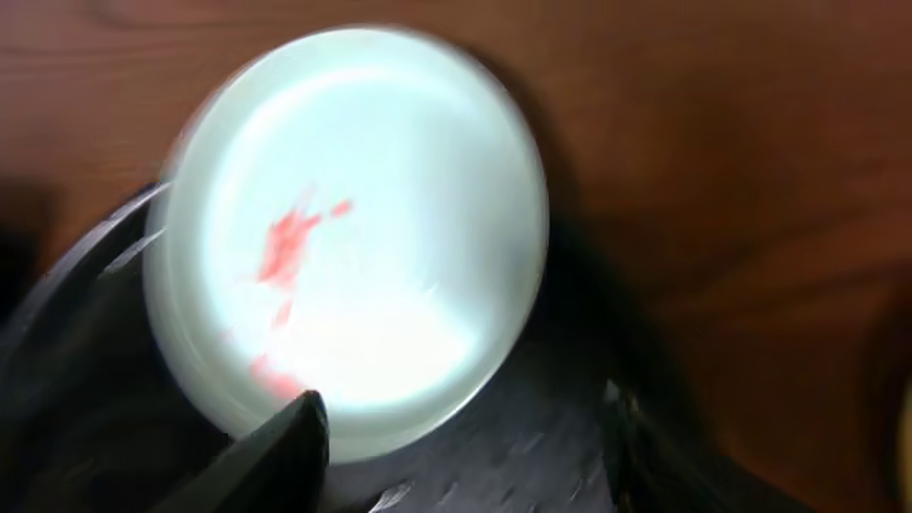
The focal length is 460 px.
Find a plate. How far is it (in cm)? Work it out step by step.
Location: (349, 215)
Edges: (166, 194), (536, 288)
Span in pixels = sqrt((536 - 166)**2 + (288 - 194)**2) = 382 px
Physical span ~ 18.3 cm
Depth = focal length * physical span / span in pixels = 460 * 18.3 / 382 = 22.0 cm
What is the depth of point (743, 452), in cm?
17.5
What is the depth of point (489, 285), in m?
0.200
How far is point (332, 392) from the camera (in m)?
0.208
